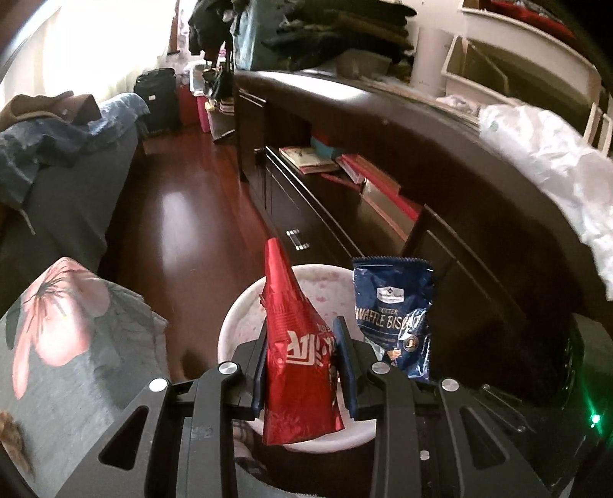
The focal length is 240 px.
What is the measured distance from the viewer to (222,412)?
0.055 metres

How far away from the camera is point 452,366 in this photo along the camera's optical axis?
264 millimetres

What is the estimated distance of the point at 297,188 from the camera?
0.574 meters

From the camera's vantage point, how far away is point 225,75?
101.4 centimetres

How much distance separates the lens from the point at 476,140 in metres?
0.154

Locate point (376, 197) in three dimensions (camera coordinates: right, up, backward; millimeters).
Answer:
(172, 152, -514)

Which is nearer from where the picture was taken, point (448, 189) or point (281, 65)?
point (448, 189)

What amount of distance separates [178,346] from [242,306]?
563mm

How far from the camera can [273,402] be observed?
7.6 cm

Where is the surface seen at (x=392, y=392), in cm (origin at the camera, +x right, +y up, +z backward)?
(2.8, -4.1, -6.3)

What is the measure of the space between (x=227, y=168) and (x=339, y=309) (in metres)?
1.348

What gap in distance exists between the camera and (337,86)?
11.67 inches

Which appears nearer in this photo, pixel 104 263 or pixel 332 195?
pixel 332 195

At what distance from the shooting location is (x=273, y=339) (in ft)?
0.284

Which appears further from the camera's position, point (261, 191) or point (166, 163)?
point (166, 163)

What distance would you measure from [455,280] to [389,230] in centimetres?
25.8

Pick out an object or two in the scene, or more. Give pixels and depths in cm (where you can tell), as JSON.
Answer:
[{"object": "red foil wrapper", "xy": [297, 353], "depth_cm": 8.3}, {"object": "black suitcase", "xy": [157, 98], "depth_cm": 152.9}, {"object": "glossy dark red wooden floor", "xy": [180, 215], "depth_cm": 105.5}, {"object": "long dark cabinet", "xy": [440, 172], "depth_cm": 20.8}, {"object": "sofa", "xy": [57, 180]}, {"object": "bin", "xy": [230, 326], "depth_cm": 23.7}]

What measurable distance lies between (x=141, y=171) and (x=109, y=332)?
166.6 cm
